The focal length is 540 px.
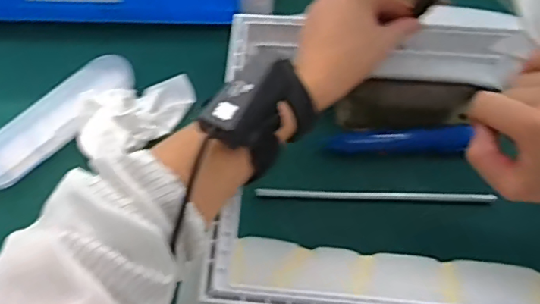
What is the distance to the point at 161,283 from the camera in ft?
1.045

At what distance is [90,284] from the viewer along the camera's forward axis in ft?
0.942

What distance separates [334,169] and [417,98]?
104 mm

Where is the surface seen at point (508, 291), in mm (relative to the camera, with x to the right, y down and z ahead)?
(178, 106, 424)

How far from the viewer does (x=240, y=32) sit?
502 mm

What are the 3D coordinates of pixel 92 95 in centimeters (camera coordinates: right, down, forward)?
(-16.9, -5.3, 49.2)

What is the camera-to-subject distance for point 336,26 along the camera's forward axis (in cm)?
44.2

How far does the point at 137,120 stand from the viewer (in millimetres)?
500

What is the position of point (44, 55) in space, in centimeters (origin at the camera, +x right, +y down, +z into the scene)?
(-25.3, -10.8, 57.8)

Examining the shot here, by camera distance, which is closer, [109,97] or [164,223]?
[164,223]

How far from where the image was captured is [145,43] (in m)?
0.591

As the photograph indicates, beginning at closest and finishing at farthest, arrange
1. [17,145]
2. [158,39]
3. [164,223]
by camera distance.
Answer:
[164,223], [17,145], [158,39]

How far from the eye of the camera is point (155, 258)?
0.319 m

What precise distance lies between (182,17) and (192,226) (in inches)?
11.81

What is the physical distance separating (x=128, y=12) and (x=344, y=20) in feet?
0.808

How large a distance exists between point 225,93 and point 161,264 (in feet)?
0.389

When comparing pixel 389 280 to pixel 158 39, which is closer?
pixel 389 280

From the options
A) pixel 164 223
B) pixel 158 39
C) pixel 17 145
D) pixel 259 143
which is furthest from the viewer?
pixel 158 39

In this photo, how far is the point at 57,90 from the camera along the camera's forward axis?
20.22 inches

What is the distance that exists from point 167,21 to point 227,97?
0.847ft

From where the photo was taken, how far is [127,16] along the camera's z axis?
566mm

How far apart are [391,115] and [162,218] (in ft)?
0.919

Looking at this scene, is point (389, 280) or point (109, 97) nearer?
point (389, 280)
